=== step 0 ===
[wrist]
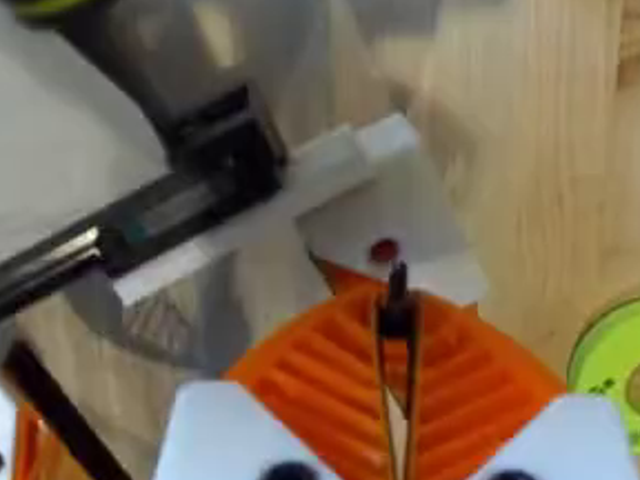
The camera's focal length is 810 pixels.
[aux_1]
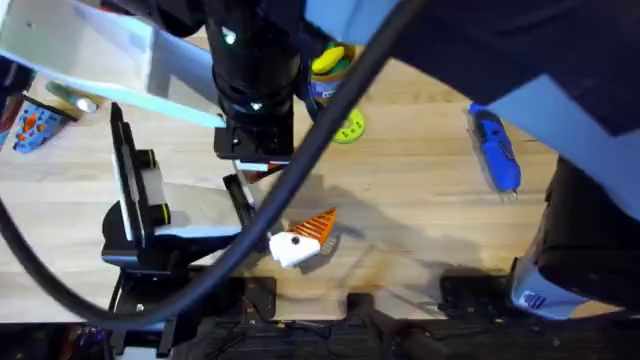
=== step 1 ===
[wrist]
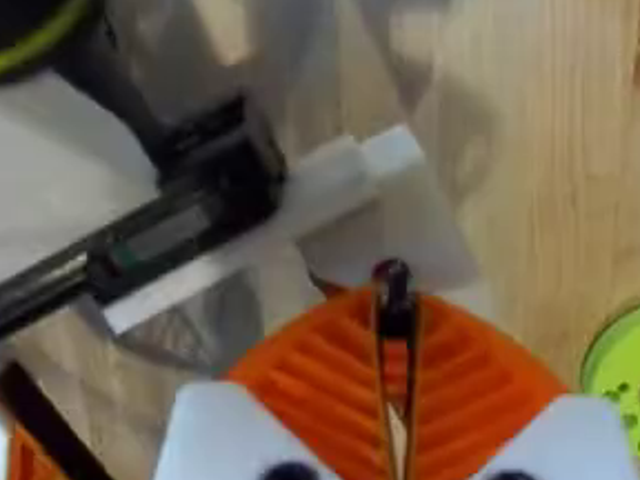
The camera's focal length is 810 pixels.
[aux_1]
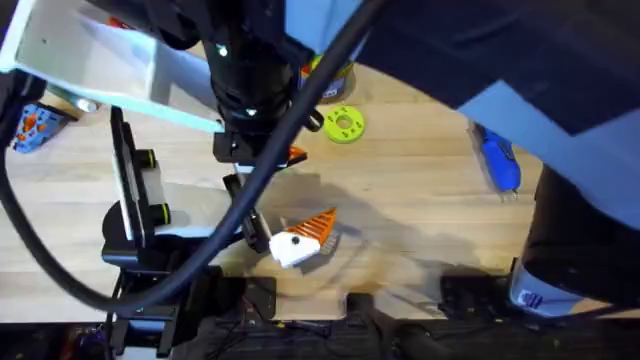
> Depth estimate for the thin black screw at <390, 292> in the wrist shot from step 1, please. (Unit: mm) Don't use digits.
One hundred eighty-eight millimetres
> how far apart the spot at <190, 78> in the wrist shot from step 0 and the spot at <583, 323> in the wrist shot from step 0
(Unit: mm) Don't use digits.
Two hundred thirty-nine millimetres
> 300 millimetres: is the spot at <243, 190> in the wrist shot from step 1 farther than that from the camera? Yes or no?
No
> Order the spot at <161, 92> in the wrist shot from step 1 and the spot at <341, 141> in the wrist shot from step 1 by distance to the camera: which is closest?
The spot at <341, 141> in the wrist shot from step 1
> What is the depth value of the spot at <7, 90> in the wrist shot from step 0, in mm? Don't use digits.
One hundred thirty-seven millimetres
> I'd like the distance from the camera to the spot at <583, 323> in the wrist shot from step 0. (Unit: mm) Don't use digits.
Four hundred twenty-nine millimetres
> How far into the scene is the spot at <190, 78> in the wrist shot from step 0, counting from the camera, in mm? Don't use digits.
Three hundred eighty-four millimetres
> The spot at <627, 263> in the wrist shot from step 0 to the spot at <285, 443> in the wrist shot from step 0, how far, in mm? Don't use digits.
Three hundred nineteen millimetres
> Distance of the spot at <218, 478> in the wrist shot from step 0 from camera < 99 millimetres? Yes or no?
No
